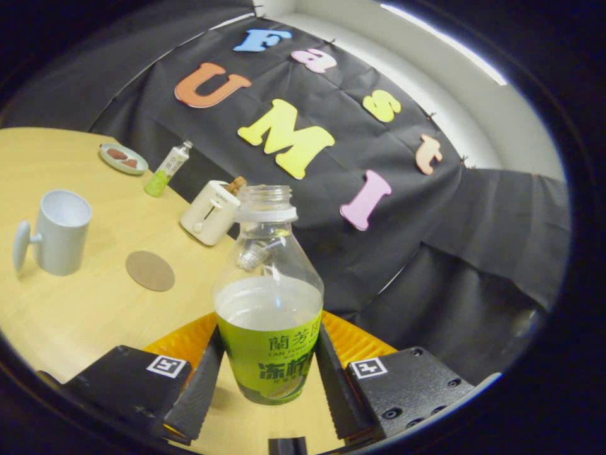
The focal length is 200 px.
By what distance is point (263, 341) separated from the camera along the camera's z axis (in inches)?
3.19

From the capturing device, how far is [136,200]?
1.408 ft

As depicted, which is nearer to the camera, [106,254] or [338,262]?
[106,254]

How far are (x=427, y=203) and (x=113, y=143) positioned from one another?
5.181 feet

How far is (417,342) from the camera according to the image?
616 millimetres

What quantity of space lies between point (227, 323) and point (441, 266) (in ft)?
3.349

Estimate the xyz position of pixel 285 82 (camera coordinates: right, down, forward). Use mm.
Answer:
(-44, -781, 712)

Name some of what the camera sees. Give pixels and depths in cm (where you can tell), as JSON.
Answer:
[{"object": "table", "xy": [71, 316]}, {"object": "cup", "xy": [55, 232]}, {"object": "coaster", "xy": [150, 270], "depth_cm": 29.3}, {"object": "open bottle", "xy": [268, 297], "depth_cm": 8.8}]

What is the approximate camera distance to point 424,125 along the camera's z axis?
0.926 m

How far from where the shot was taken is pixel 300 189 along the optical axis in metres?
0.828

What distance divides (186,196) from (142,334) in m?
0.677

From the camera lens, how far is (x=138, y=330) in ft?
0.552

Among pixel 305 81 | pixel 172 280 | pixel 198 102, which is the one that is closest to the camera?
pixel 172 280

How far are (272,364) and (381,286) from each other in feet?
3.464

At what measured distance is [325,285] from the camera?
933mm

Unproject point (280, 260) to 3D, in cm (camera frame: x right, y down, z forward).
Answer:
(-1.0, 1.8, 9.6)

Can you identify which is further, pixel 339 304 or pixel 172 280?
pixel 339 304

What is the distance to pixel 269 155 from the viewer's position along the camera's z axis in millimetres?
773
